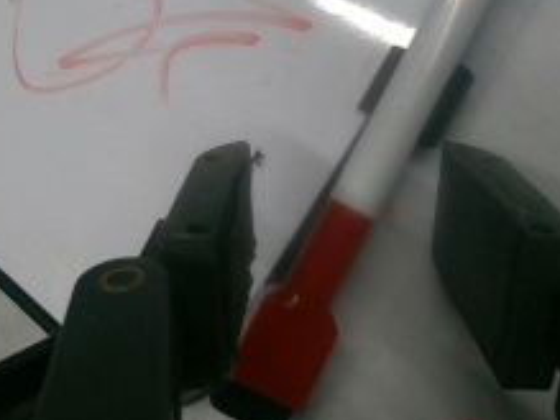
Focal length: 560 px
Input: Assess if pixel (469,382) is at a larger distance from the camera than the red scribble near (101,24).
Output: no
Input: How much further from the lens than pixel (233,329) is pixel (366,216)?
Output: 26 mm
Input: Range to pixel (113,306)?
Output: 66 mm
